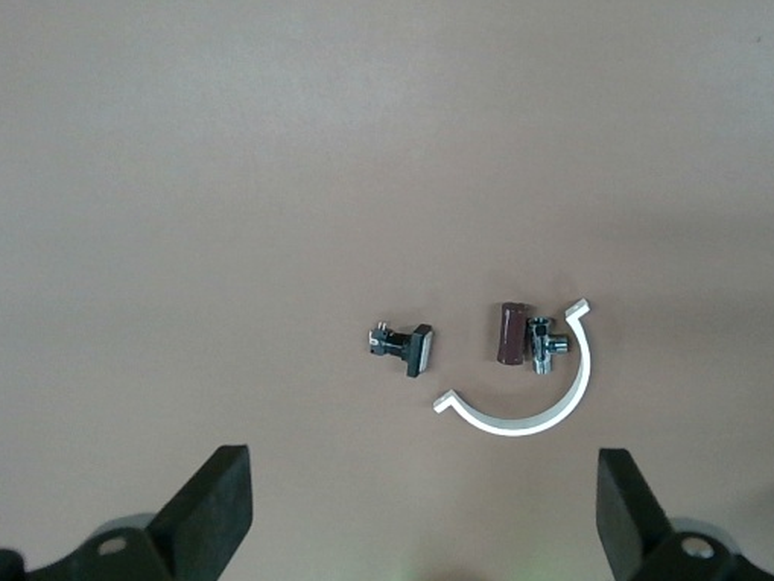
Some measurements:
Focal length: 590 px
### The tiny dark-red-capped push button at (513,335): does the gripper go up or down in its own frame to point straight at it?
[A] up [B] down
B

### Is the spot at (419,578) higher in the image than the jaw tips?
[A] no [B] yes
A

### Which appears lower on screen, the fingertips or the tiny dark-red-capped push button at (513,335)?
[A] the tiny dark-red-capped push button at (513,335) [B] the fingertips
B

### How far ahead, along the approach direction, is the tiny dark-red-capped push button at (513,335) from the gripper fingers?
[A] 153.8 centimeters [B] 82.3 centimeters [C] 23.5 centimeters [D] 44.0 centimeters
D

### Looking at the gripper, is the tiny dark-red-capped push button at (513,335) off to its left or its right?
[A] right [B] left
A

